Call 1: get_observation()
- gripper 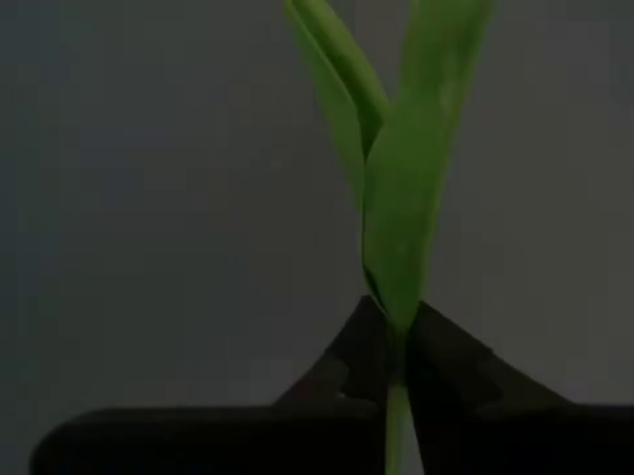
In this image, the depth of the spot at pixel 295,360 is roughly 5.8 inches.
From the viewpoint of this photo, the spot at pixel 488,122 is 5.9 inches away.
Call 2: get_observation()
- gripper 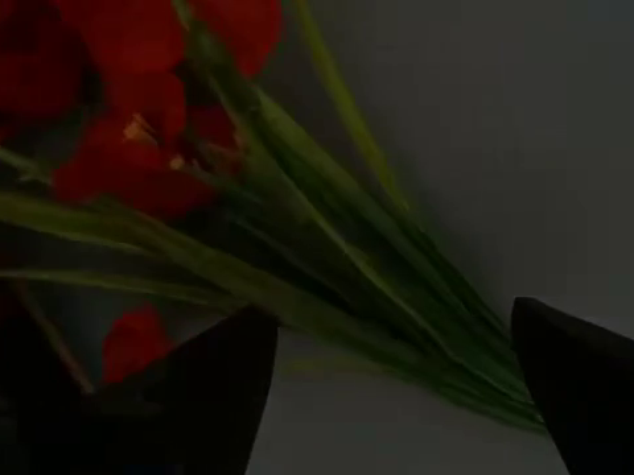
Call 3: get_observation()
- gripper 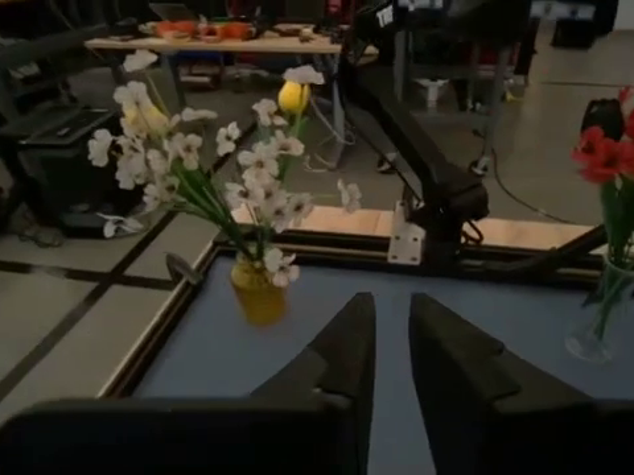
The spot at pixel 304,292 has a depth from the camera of 25.6 inches.
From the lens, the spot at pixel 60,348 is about 68.0 inches away.
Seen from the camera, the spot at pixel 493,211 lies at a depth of 92.0 inches.
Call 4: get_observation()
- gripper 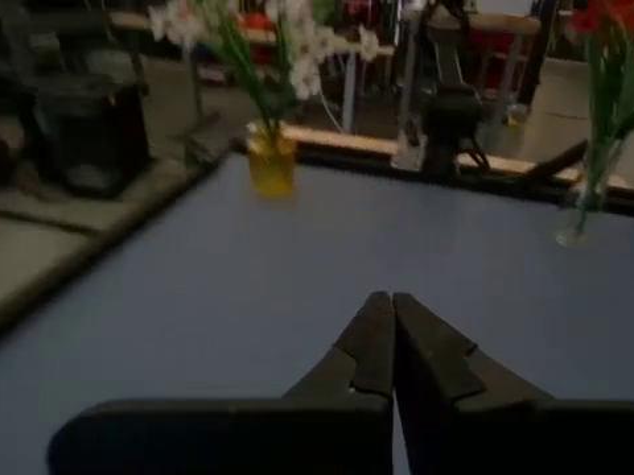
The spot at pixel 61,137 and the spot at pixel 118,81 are 17.4 inches apart.
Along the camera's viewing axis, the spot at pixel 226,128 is 135.3 inches out.
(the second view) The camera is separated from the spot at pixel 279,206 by 4.3 inches.
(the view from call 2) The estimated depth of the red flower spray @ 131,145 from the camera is 3.8 inches.
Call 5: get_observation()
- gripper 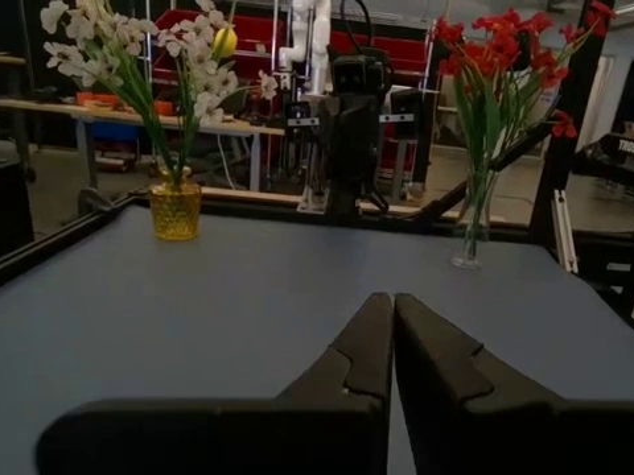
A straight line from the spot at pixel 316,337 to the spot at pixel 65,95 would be 141.0 inches long.
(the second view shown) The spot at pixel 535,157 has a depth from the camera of 4.2 inches.
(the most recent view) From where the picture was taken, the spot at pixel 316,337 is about 16.8 inches away.
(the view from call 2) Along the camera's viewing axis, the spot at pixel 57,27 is 3.8 inches out.
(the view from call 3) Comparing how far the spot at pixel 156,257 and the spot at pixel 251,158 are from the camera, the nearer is the spot at pixel 251,158.
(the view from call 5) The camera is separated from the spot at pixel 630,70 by 163.6 inches.
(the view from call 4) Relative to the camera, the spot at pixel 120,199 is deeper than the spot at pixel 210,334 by 78.0 inches.
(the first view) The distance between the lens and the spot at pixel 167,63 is 5.2 inches.
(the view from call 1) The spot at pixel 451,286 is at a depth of 6.1 inches.
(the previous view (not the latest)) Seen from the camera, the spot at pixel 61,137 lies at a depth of 89.3 inches.
